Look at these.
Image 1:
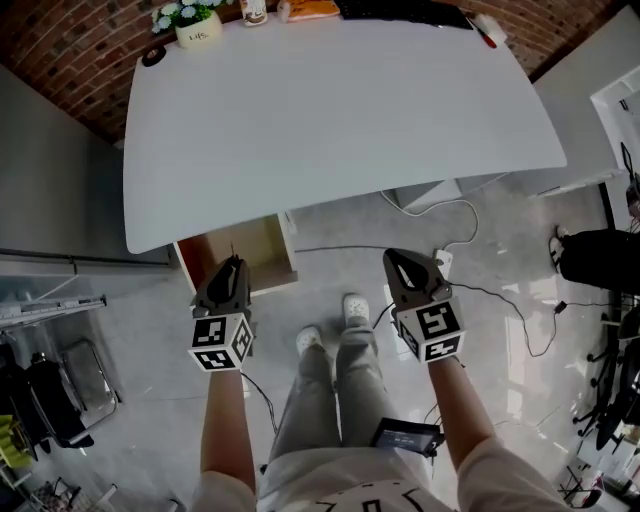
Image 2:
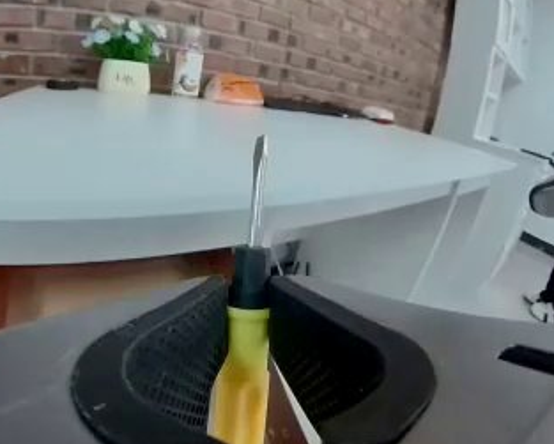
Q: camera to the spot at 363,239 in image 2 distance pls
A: Around 0.823 meters.
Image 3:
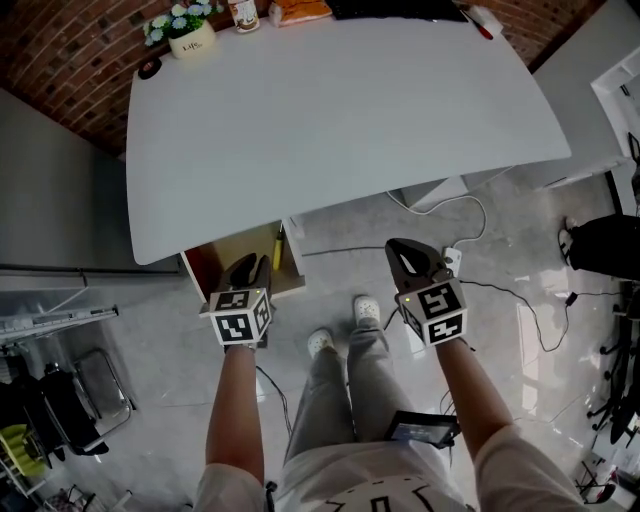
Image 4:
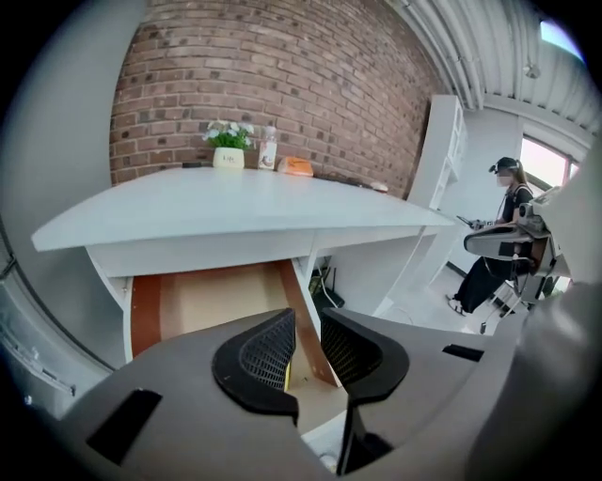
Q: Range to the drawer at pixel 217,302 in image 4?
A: It's 0.250 meters away.
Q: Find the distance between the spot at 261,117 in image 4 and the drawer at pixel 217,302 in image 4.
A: I get 0.705 meters.
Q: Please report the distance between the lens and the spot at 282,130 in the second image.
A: Its depth is about 0.424 meters.
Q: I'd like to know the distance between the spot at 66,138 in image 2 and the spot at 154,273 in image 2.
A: 0.221 meters or so.
